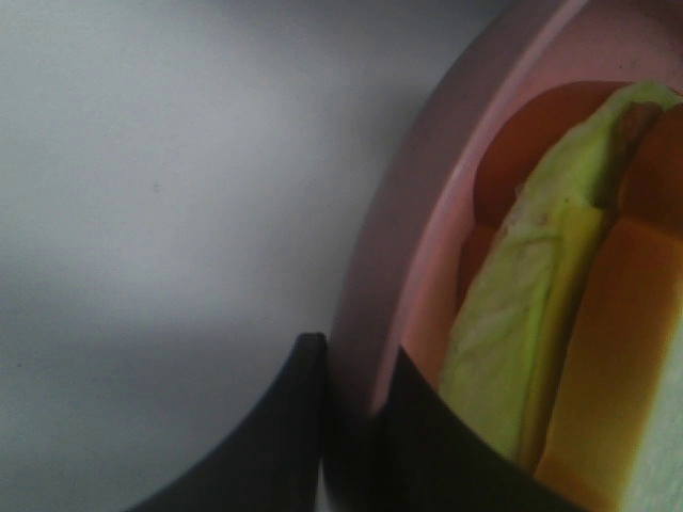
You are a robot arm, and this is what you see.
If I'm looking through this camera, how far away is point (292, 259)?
22.6 cm.
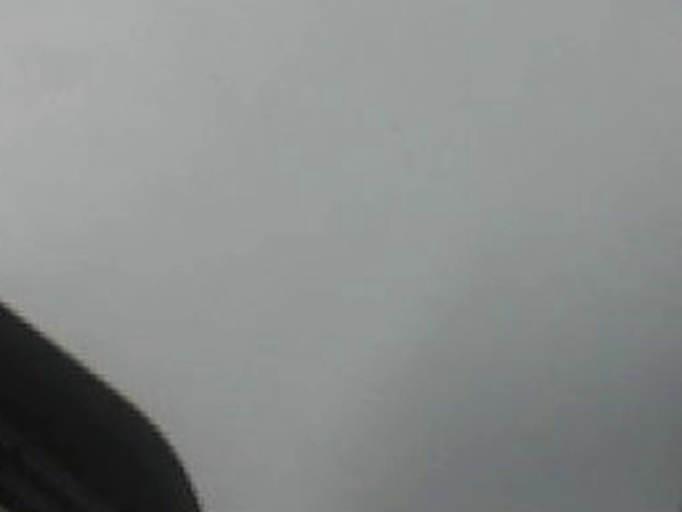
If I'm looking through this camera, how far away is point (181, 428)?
30.2 cm.
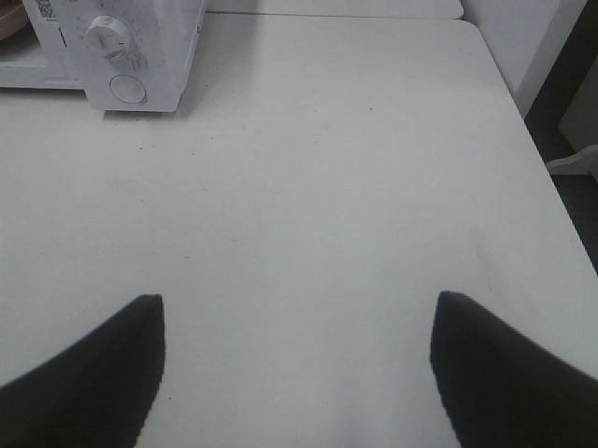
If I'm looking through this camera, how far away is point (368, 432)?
32.7 cm.
